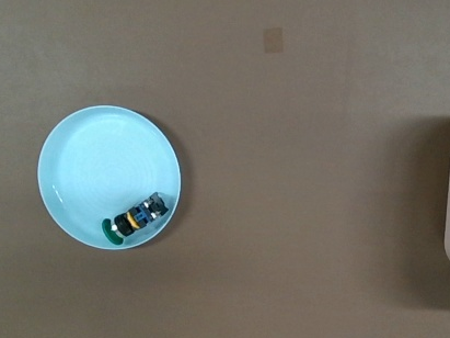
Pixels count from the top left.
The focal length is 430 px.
1. Please work out how wide the light blue plate seen at x=105, y=157 is.
about 181 mm
2. Work out how far the light blue plate seen at x=105, y=157 is from the camera's viewpoint.
about 548 mm
